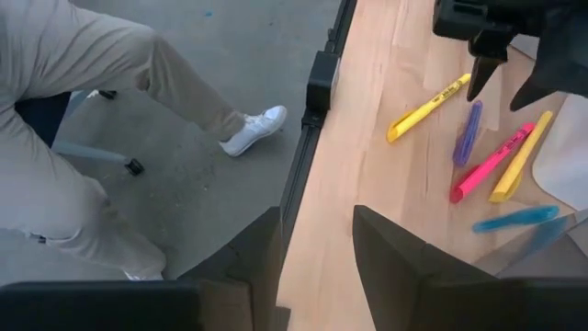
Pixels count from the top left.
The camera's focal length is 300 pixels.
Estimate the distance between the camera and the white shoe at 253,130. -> 1110 mm.
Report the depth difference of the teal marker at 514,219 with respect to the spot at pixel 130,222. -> -834 mm.
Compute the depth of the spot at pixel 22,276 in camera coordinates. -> 1089 mm.
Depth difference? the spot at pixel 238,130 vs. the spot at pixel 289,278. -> 786 mm.
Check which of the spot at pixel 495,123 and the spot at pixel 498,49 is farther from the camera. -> The spot at pixel 495,123.
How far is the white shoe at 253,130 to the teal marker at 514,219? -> 911 mm.
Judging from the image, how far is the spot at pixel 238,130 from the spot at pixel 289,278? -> 844 mm.
